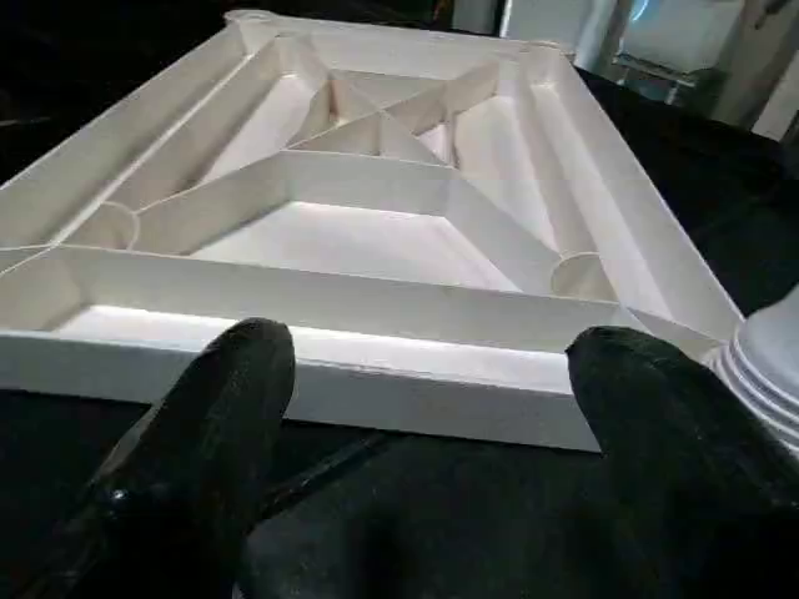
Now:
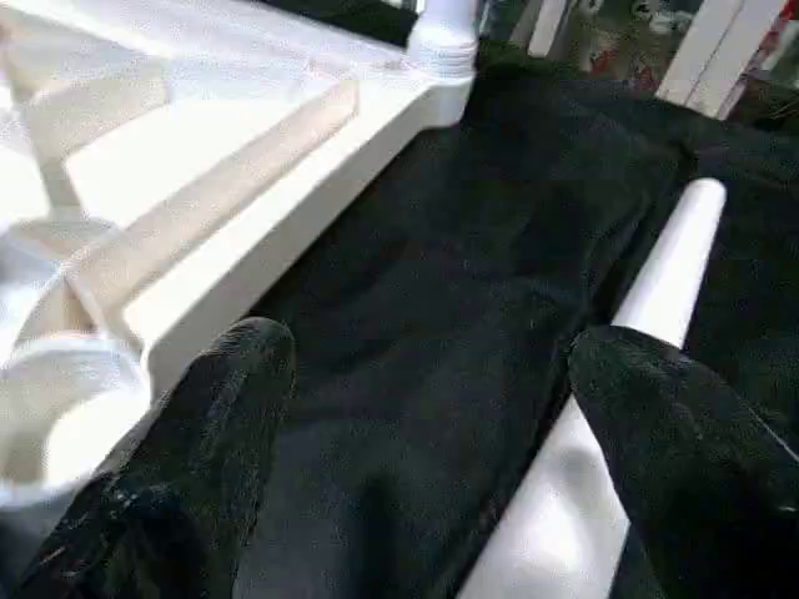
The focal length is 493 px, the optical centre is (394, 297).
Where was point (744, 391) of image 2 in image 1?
out of view
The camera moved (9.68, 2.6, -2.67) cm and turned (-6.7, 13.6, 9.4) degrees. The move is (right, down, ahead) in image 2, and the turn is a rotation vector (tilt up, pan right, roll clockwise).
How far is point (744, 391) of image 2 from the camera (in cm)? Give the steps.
Same point in image 1: out of view, so can't triangulate
Depth by eye ≈ 22.0 cm
